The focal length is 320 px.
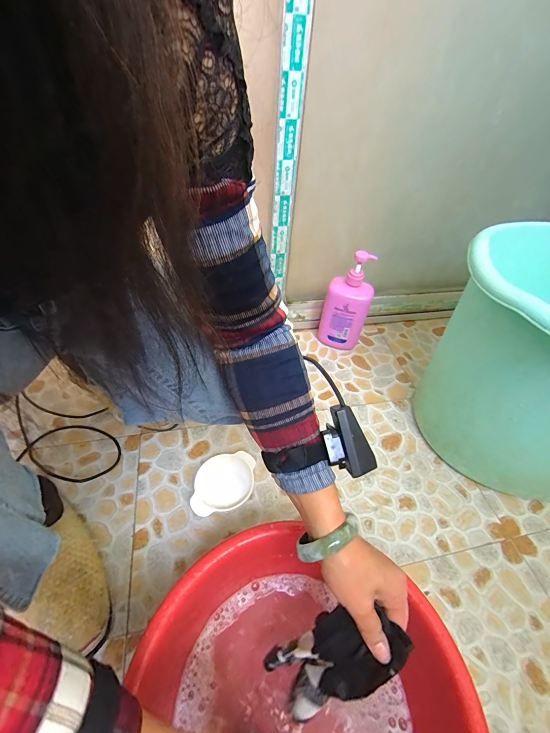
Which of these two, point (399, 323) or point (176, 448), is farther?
point (399, 323)

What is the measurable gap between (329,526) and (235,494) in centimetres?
26.3

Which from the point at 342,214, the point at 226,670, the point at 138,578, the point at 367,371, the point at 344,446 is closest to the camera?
the point at 344,446

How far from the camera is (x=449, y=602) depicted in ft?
1.574

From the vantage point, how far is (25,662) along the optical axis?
0.705 ft

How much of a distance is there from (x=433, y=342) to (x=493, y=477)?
0.416 meters

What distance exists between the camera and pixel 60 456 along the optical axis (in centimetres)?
57.9

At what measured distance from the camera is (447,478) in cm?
61.3

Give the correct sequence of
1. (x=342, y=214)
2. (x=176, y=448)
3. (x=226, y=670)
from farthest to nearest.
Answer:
1. (x=342, y=214)
2. (x=176, y=448)
3. (x=226, y=670)

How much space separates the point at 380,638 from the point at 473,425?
14.27 inches

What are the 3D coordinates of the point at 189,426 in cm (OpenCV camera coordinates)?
(-16.9, 11.8, 64.1)

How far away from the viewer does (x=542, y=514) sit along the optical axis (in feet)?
1.903

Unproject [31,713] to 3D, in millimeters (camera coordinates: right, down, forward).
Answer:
(-149, 213, 199)

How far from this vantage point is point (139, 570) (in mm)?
470

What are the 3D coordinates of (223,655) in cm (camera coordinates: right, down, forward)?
(-6.3, 35.9, 40.3)

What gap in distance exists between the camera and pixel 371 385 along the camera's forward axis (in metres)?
0.760

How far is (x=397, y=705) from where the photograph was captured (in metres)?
0.379

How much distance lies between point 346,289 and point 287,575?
1.824ft

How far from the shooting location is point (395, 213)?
2.278 feet

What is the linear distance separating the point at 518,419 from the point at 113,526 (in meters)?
0.626

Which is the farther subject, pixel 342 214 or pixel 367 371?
pixel 367 371

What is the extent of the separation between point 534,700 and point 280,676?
324mm
